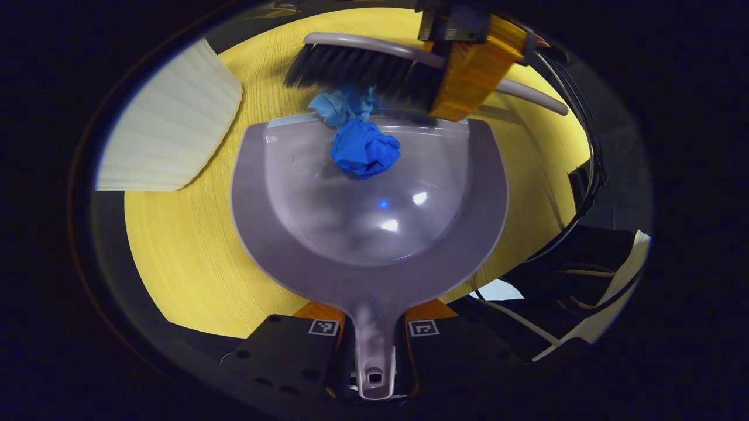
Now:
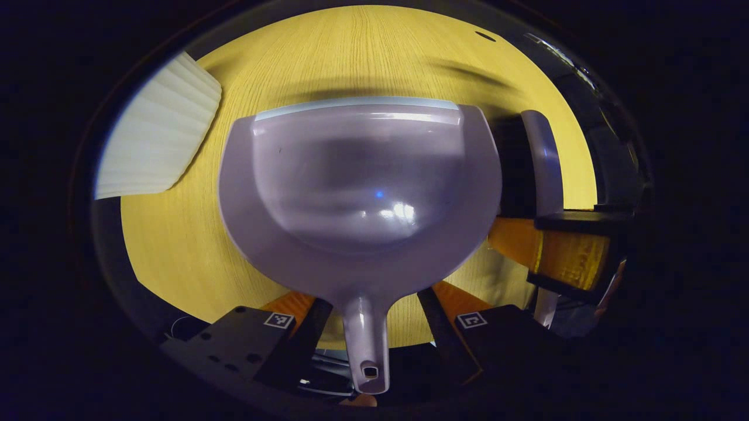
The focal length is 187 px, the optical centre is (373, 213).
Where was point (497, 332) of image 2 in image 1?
on the gripper
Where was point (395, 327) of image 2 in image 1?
hidden
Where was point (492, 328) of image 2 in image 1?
on the gripper
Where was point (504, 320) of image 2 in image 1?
on the gripper
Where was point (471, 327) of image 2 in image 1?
on the gripper
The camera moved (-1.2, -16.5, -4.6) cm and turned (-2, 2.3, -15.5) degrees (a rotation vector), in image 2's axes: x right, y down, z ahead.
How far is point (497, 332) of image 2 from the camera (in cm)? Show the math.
Match in image 1: it moves with the camera, so can't triangulate
Depth ~ 5.1 cm
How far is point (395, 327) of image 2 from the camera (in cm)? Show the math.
Match in image 1: hidden, so can't triangulate
Depth ~ 15.7 cm
